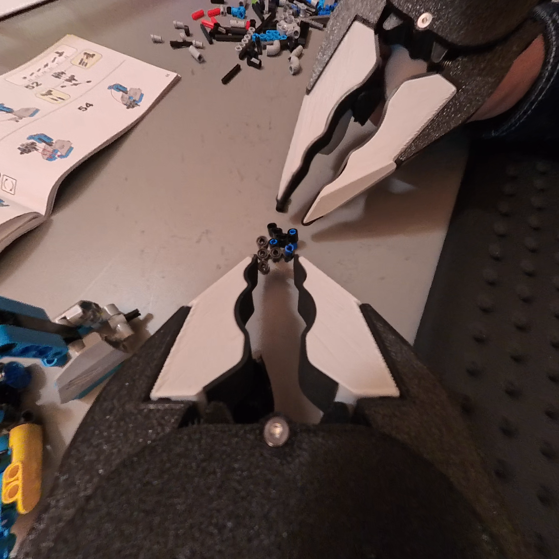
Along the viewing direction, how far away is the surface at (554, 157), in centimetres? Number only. 21.0
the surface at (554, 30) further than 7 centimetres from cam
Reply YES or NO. YES
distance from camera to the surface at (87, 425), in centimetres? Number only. 5.7
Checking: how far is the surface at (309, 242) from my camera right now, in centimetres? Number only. 18.3
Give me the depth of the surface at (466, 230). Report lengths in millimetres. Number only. 182
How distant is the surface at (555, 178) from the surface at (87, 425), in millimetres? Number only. 338
